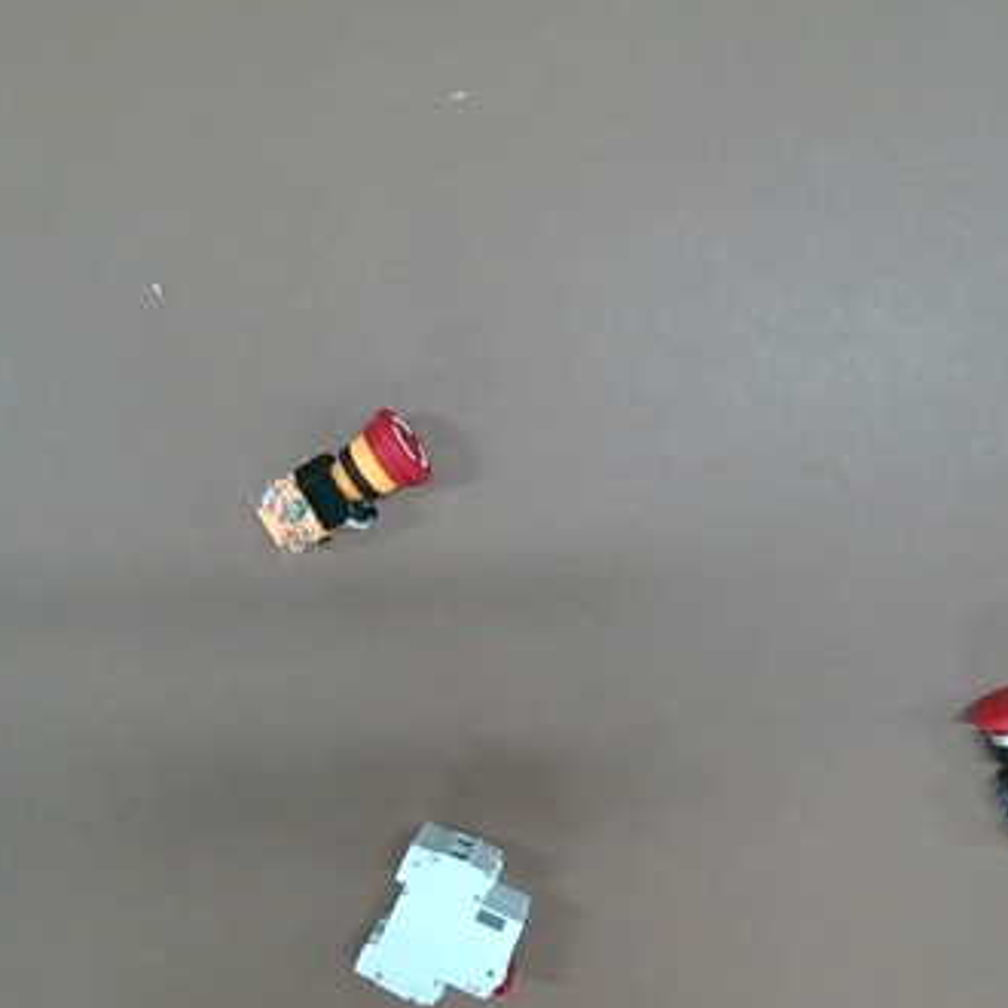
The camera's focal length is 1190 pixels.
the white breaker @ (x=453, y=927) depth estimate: 0.57 metres
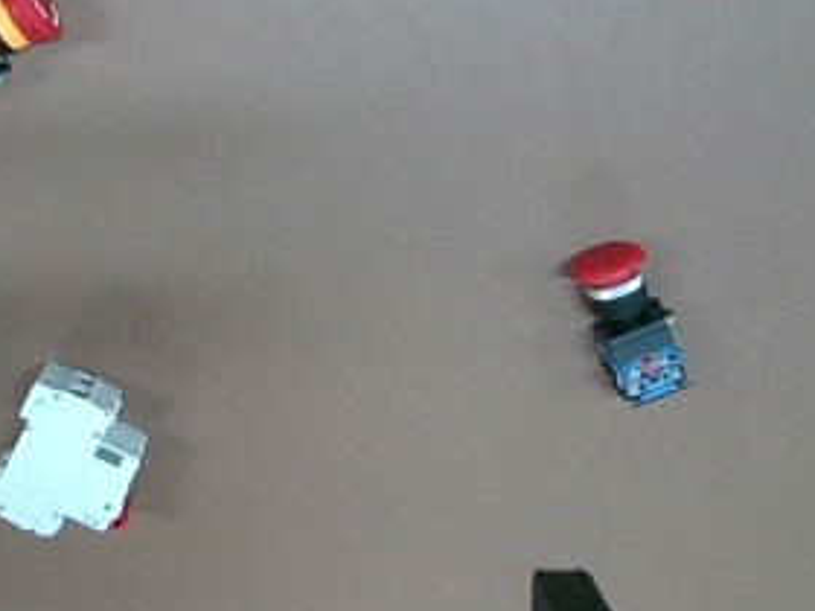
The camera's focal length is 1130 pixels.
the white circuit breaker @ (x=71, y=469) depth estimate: 0.57 metres
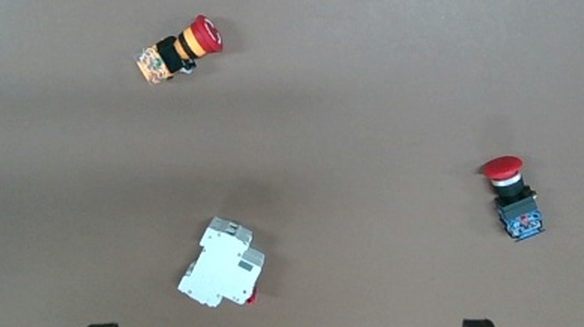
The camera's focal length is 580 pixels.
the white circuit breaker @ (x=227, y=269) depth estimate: 0.57 metres
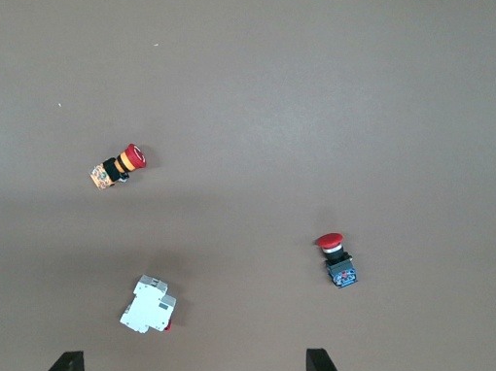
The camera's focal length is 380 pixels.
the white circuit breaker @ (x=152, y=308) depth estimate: 0.57 metres
